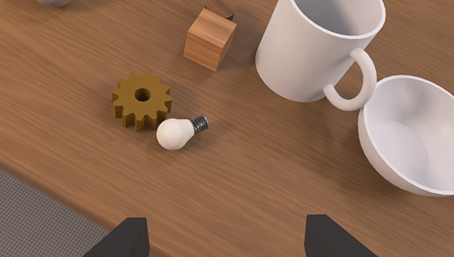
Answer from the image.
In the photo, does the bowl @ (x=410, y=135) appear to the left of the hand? no
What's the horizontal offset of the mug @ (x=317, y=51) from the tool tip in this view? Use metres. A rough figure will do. right: 0.07
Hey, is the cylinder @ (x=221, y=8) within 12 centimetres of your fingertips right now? no
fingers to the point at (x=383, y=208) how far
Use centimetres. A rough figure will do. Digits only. 23
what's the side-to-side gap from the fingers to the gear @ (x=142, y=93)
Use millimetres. left: 68
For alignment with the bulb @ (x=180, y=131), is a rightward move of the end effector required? no
